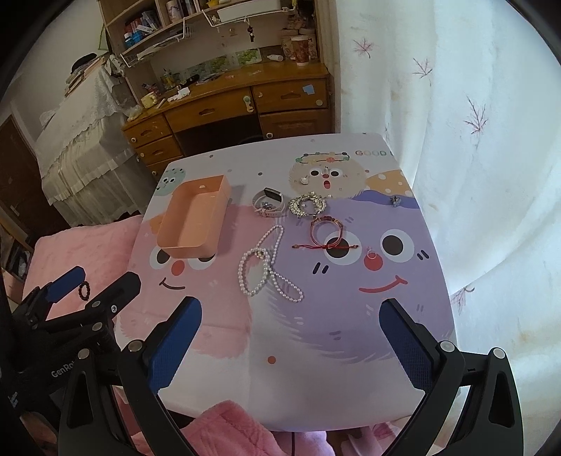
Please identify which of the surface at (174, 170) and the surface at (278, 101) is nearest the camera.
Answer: surface at (174, 170)
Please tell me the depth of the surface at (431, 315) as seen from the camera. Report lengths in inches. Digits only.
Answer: 11.2
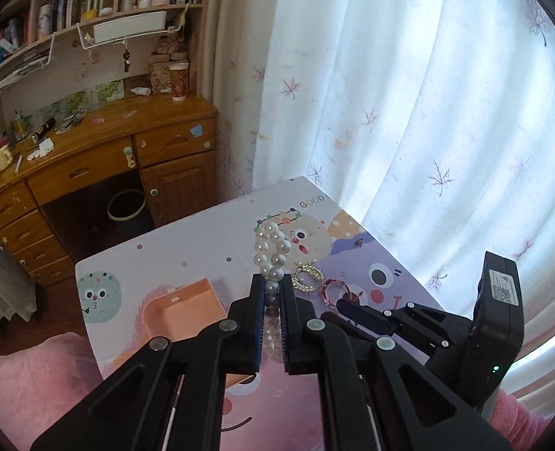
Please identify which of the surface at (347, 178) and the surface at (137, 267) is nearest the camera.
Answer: surface at (137, 267)
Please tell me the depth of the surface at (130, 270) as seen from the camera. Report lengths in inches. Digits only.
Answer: 15.2
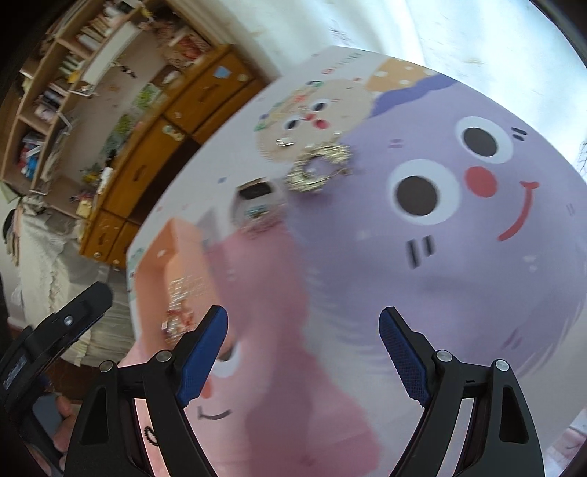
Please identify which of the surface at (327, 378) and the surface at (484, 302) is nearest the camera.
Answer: surface at (484, 302)
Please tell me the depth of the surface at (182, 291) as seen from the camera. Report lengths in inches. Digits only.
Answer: 10.9
